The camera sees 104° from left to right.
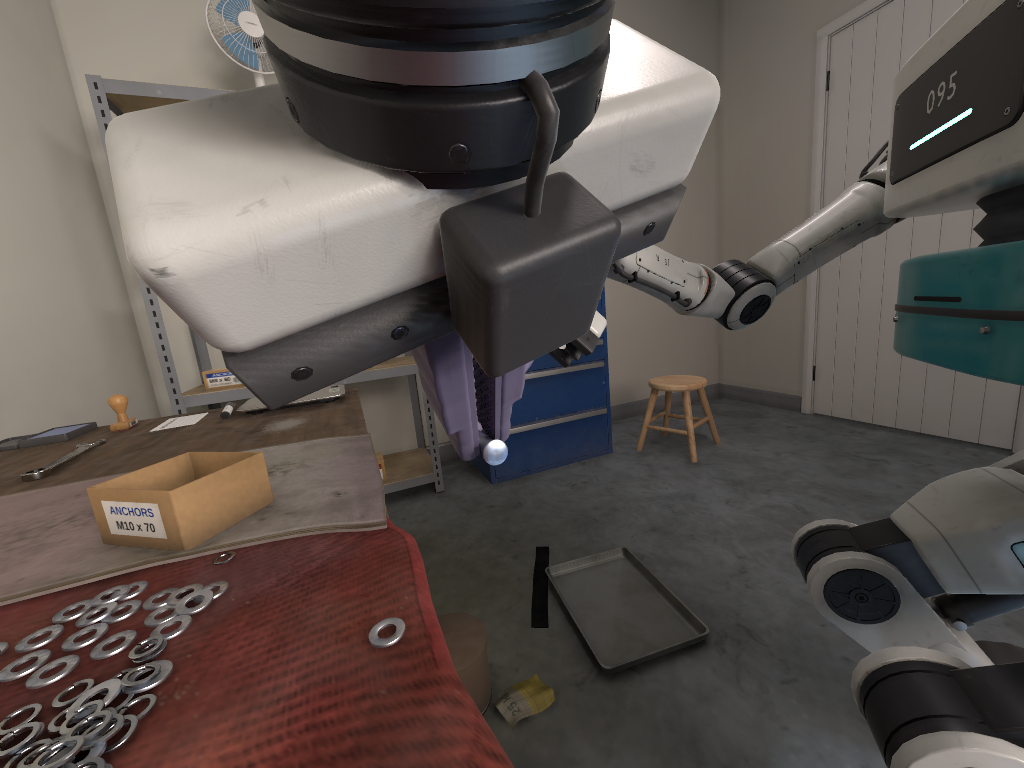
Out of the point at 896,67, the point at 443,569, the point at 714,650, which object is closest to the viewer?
the point at 714,650

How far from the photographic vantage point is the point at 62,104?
1.389 meters

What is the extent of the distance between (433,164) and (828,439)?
8.303 ft

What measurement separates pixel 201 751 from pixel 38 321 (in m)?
1.542

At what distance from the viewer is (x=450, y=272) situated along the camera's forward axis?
0.281ft

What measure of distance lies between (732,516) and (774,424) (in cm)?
116.2

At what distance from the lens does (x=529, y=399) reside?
6.118 ft

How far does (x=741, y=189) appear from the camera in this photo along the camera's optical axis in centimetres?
258.6

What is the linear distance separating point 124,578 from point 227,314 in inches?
14.69

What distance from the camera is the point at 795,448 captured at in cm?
193.2

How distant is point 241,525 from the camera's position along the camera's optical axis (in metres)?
0.374

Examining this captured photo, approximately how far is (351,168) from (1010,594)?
0.886 meters

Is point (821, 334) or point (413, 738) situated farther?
point (821, 334)

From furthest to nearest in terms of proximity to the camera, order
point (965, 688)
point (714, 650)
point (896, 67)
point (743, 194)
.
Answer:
point (743, 194) > point (896, 67) > point (714, 650) > point (965, 688)

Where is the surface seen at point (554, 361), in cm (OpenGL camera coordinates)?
(20.1, 10.6, -188.9)

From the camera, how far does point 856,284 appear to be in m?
2.099

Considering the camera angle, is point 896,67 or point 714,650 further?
point 896,67

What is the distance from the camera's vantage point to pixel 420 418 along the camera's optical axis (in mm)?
2140

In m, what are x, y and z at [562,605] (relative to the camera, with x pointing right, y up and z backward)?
(0.135, -0.594, -1.071)

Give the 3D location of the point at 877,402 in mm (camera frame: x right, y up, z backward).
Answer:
(1918, -97, -2096)

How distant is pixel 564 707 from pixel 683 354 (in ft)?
8.028

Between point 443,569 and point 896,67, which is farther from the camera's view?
point 896,67

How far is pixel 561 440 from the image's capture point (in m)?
1.965
